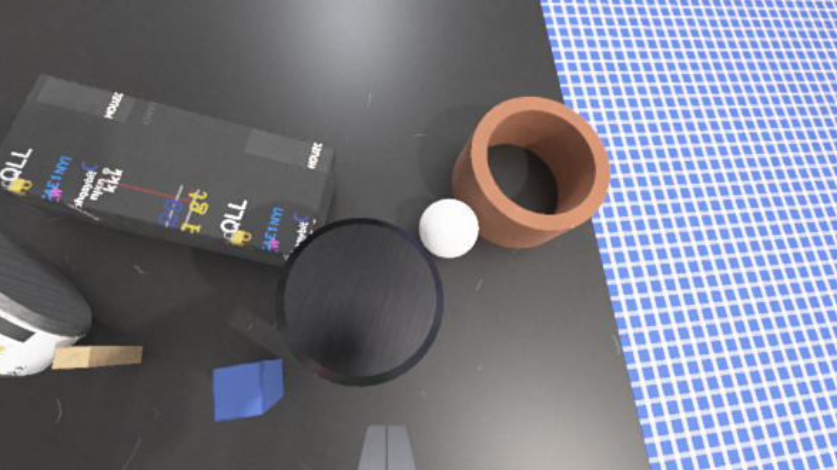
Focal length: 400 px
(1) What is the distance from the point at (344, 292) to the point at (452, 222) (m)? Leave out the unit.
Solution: 0.120
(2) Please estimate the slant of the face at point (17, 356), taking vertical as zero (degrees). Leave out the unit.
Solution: 20
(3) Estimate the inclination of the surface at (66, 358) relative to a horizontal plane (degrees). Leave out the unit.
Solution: 0
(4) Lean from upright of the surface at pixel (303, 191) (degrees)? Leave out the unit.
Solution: 90
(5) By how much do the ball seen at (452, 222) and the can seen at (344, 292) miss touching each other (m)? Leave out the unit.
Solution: 0.034
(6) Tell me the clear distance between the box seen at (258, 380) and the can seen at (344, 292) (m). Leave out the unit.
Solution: 0.019
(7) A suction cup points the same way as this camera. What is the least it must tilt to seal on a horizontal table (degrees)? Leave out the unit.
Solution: 19
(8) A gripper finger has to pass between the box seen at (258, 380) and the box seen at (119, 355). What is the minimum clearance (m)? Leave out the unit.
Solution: 0.063
